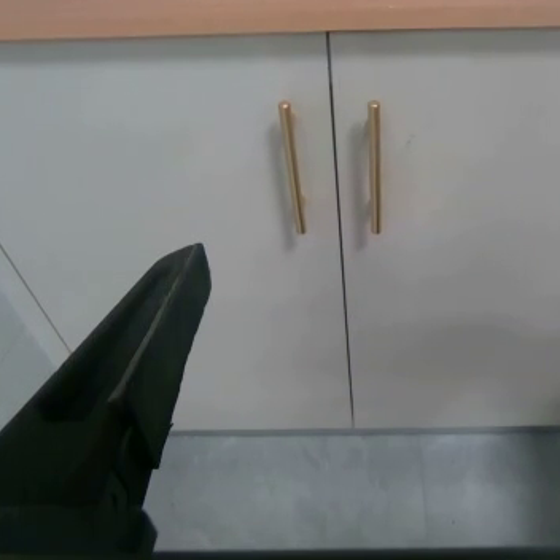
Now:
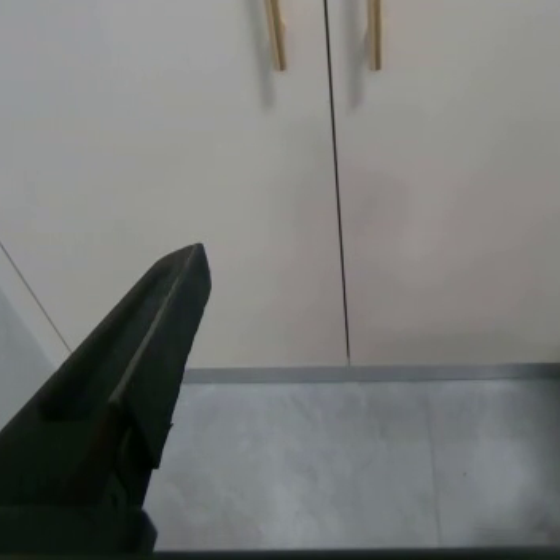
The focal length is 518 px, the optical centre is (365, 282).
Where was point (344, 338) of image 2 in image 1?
[349, 407]
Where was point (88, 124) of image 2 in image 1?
[143, 262]
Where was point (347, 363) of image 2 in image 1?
[350, 425]
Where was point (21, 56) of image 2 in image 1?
[94, 219]
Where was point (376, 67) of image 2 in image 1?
[377, 231]
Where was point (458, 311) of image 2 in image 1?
[447, 387]
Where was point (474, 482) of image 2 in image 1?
[461, 529]
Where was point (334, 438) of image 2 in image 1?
[340, 488]
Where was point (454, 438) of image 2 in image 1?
[444, 488]
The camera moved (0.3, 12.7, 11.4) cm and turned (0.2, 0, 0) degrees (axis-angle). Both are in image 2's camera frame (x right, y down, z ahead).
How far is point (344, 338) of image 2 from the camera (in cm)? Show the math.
Match in image 1: (349, 407)
Lens distortion: small
Corrected for the turn = (349, 407) rotated by (-0.2, 0, 0) degrees = (349, 409)
Disparity in y = 409 - 338 = 71 px
Pixels from centre = 409 - 282 = 127 px
Depth = (focal length × move down - pixels from centre × move ahead) / disparity = (518 × 12.7 - 127 × 11.4) / 71 = (6578.6 - 1447.8) / 71 = 5130.8 / 71 = 72.3 cm
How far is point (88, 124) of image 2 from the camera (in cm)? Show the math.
Match in image 1: (143, 262)
Lens distortion: small
Corrected for the turn = (143, 262) rotated by (-0.2, 0, 0) degrees = (143, 264)
Disparity in y = 264 - 124 = 140 px
Pixels from centre = 264 - 282 = -18 px
Depth = (focal length × move down - pixels from centre × move ahead) / disparity = (518 × 12.7 - (-18) × 11.4) / 140 = (6578.6 - (-205.2)) / 140 = 6783.8 / 140 = 48.5 cm
